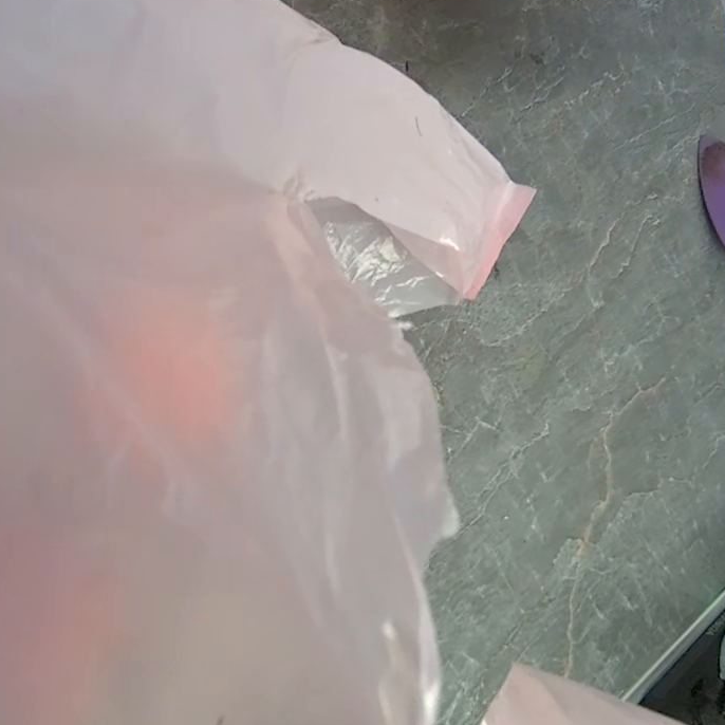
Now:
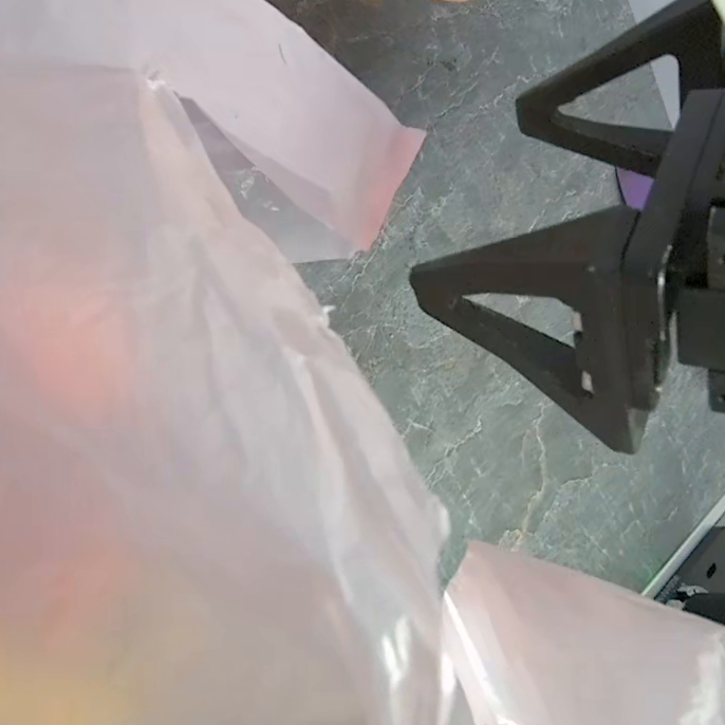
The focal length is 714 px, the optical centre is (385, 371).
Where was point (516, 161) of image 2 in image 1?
[598, 159]
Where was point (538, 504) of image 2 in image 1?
[601, 515]
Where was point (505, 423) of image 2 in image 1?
[573, 429]
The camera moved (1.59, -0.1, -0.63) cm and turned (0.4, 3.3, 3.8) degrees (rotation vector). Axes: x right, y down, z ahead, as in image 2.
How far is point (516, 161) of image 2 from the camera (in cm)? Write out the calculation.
Same point in image 1: (598, 159)
Lens distortion: small, but non-square pixels can throw off triangulation
Depth by eye ≈ 48.5 cm
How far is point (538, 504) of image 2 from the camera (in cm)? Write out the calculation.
Same point in image 1: (601, 515)
Lens distortion: small, but non-square pixels can throw off triangulation
Depth by eye ≈ 43.9 cm
